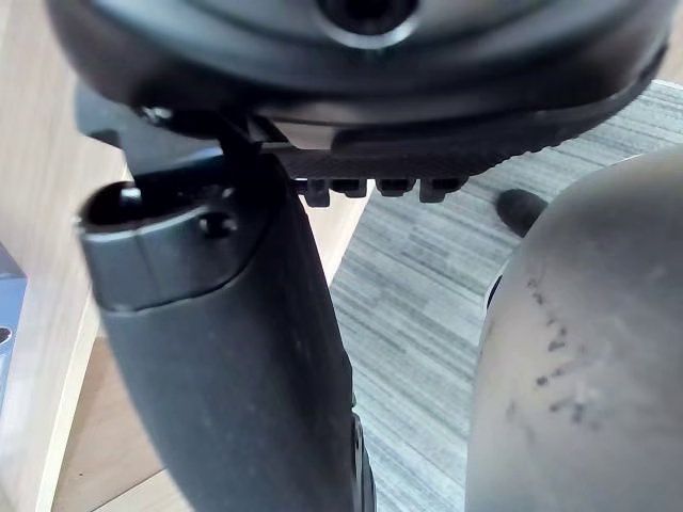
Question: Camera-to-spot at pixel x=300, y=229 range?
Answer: 5.6 cm

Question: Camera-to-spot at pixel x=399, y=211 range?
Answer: 61.7 cm

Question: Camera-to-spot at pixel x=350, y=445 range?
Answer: 6.8 cm

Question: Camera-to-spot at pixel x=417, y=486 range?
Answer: 61.1 cm

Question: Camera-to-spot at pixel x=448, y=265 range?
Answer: 57.3 cm

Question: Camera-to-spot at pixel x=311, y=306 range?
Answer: 5.6 cm

